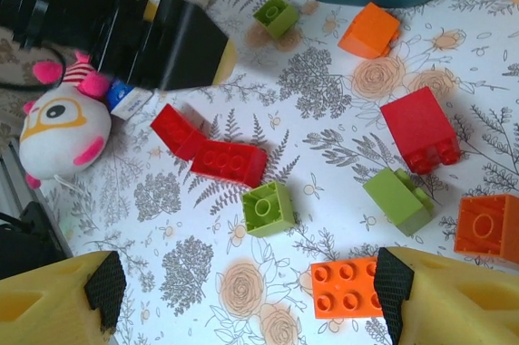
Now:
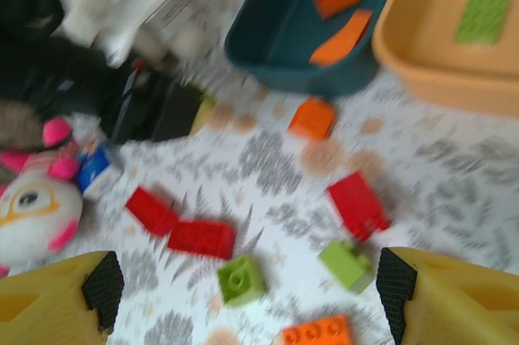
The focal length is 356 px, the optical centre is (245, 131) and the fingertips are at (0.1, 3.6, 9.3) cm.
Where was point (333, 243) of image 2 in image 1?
[383, 174]
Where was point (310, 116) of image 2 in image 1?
[368, 28]
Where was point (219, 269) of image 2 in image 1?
[244, 196]
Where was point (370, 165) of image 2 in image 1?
[441, 86]
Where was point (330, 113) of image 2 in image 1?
[393, 25]
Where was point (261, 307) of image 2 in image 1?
[290, 239]
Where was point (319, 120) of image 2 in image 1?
[379, 33]
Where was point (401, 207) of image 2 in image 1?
[478, 138]
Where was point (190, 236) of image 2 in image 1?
[217, 160]
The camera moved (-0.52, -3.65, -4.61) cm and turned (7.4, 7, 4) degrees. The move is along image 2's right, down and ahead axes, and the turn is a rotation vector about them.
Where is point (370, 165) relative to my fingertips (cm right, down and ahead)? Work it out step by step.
Match in image 1: (441, 86)
Lens distortion: small
Corrected for the turn = (441, 86) rotated by (-7.4, -7, -4) degrees = (384, 122)
Parallax in y = 122 - 165 = -43 px
Pixels from centre = 122 - 131 = -9 px
Depth = (focal length * move down - pixels from centre * move ahead) / parallax = (356 * (-3.65) - (-9) * (-4.61)) / (-43) = (-1299.4 - 41.49) / (-43) = -1340.89 / (-43) = 31.2 cm
Right of the camera = (x - centre x) * depth / focal length = (370 - 245) * 31.2 / 356 = 11.0 cm
Down from the camera = (y - centre y) * depth / focal length = (165 - 131) * 31.2 / 356 = 3.0 cm
From the fingertips = (right, down, depth) - fingertips = (11.0, 3.0, 31.2) - (0.1, 3.6, 9.3) = (10.9, -0.6, 21.9) cm
Would closing now pinch that exact spot? no
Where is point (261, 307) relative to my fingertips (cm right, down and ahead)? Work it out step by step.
Match in image 1: (290, 239)
Lens distortion: small
Corrected for the turn = (290, 239) rotated by (-7.4, -7, -4) degrees = (257, 288)
Parallax in y = 288 - 307 = -19 px
Pixels from centre = 288 - 131 = 157 px
Depth = (focal length * move down - pixels from centre * move ahead) / parallax = (356 * (-3.65) - 157 * (-4.61)) / (-19) = (-1299.4 - (-723.77)) / (-19) = -575.63 / (-19) = 30.3 cm
Right of the camera: about 1.4 cm
Down from the camera: about 15.2 cm
From the fingertips = (right, down, depth) - fingertips = (1.4, 15.2, 30.3) - (0.1, 3.6, 9.3) = (1.3, 11.6, 21.0) cm
Would closing now pinch that exact spot? no
